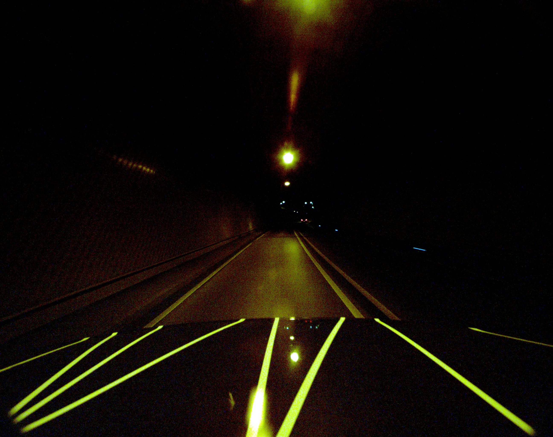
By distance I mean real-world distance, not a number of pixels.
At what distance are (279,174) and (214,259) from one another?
794cm

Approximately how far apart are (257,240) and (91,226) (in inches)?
451

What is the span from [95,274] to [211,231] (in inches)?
225

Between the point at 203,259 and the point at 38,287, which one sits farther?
the point at 203,259

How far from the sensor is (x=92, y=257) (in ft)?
11.4

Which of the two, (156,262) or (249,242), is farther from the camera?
(249,242)

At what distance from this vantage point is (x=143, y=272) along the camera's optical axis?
4703 mm

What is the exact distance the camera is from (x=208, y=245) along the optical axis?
350 inches

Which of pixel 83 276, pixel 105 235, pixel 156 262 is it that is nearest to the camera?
pixel 83 276

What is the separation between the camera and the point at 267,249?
1050 centimetres

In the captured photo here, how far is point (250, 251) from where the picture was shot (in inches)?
400

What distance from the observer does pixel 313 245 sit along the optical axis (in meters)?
10.7

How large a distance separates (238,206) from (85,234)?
1169cm

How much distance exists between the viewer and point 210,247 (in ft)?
29.3

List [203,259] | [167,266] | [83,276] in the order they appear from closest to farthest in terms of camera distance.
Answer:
[83,276]
[167,266]
[203,259]

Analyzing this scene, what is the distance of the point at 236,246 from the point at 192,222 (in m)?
3.90

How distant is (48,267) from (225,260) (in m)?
5.42

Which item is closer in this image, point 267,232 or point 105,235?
point 105,235

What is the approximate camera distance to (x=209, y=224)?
910 centimetres

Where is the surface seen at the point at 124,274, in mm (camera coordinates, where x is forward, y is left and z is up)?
(4174, 3282, -1161)

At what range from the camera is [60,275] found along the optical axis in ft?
9.69

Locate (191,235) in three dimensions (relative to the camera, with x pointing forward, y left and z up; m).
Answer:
(7.31, 3.22, -0.55)

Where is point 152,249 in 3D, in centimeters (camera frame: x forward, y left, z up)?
(507, 328, -76)
